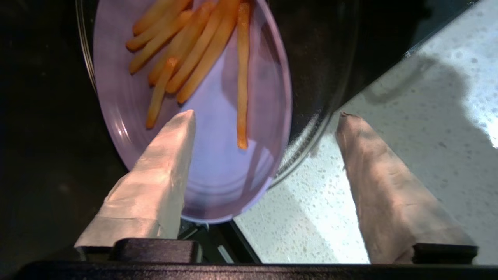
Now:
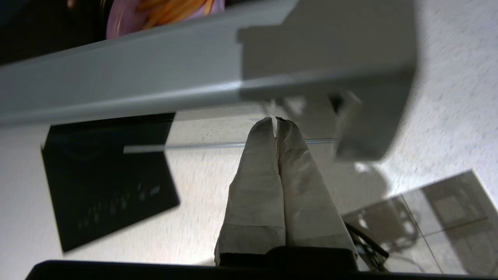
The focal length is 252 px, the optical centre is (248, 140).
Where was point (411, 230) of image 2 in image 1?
out of view
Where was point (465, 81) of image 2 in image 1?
out of view
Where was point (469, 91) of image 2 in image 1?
out of view
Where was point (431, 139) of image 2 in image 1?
out of view
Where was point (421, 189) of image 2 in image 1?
out of view
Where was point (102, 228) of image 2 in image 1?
out of view
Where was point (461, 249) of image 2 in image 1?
out of view
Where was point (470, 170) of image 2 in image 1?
out of view
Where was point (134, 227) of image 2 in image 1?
out of view
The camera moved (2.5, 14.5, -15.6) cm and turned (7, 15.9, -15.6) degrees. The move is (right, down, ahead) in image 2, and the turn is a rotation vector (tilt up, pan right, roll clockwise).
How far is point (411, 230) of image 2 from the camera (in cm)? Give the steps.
In image 1: out of view, so can't triangulate
Depth: about 29.9 cm
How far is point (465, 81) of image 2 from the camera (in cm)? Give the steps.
In image 1: out of view, so can't triangulate
Depth: about 28.1 cm
